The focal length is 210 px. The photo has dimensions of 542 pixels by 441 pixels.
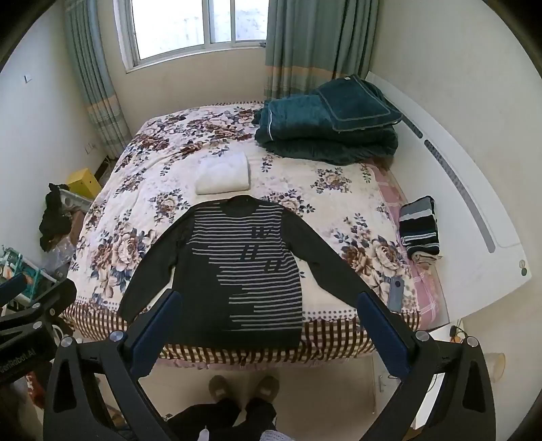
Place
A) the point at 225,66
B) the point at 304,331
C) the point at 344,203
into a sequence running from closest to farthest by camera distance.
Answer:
the point at 304,331 < the point at 344,203 < the point at 225,66

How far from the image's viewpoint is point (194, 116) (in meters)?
1.37

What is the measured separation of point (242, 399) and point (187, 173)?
1.26 m

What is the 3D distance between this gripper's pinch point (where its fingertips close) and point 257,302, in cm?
60.8

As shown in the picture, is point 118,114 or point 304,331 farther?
point 118,114

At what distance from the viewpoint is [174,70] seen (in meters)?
1.29

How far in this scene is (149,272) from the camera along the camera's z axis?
2.373 ft

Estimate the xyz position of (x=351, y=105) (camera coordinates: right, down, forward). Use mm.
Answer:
(448, -681, 918)

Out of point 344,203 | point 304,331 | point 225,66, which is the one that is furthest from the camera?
point 225,66

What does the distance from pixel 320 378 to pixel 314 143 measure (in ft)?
4.23

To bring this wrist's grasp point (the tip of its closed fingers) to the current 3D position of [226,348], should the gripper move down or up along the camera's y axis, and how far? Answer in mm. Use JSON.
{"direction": "down", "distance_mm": 350}

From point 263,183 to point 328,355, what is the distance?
0.82 meters

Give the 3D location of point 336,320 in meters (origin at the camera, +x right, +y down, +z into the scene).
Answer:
(0.244, 0.317, 0.672)

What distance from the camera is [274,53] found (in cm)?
119.9

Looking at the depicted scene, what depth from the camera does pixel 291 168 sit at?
1.08 metres

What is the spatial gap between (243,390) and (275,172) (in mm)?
1183

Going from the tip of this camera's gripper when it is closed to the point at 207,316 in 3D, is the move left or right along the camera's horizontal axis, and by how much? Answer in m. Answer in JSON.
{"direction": "left", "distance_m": 0.211}

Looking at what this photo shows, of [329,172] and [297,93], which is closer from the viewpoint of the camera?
[329,172]

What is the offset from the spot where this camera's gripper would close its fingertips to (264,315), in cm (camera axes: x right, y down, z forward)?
(-1.6, 25.2, 54.3)

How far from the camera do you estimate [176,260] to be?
2.502 ft

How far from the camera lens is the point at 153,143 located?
121.1 cm

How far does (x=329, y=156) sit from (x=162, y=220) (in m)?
0.92

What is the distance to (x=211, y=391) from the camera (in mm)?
829

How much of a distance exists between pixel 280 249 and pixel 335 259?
0.738ft

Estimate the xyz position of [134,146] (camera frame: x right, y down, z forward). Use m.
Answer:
(-0.984, -0.621, 1.215)

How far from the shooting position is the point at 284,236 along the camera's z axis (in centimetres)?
85.3
